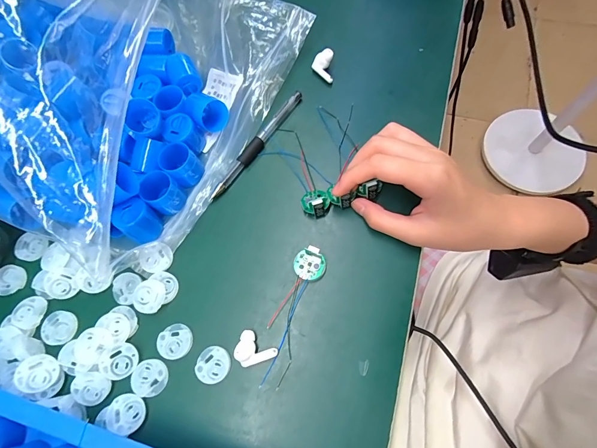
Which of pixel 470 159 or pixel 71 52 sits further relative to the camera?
pixel 470 159

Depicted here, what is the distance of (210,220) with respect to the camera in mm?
292

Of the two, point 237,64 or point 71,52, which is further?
point 237,64

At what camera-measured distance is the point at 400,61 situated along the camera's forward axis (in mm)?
339

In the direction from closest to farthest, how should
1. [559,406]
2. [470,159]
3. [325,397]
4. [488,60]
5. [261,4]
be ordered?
1. [325,397]
2. [559,406]
3. [261,4]
4. [470,159]
5. [488,60]

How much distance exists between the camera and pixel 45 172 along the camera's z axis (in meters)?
0.235

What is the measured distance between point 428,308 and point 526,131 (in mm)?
956

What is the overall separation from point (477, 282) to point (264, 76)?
0.346 metres

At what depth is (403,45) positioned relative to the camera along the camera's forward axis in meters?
0.346

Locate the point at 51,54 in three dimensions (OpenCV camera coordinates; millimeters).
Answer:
(-179, -123, 242)

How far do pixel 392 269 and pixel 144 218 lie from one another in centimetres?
20.7

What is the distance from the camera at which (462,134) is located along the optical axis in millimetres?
1160

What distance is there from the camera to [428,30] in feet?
1.135

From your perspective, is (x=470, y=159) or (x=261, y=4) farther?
(x=470, y=159)

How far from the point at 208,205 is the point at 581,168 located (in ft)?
4.003

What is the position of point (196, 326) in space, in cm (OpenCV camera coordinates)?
(-8.1, 8.2, 26.6)

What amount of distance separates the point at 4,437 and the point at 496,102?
1.882 m

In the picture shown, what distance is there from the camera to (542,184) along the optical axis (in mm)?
1031

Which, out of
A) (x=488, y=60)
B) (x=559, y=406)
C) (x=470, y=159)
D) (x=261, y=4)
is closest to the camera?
(x=559, y=406)

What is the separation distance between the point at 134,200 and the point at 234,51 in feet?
0.512

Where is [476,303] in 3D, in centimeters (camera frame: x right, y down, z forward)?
(21.2, 9.5, 39.8)

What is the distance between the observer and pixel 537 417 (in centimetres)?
29.2

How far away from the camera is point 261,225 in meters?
0.290
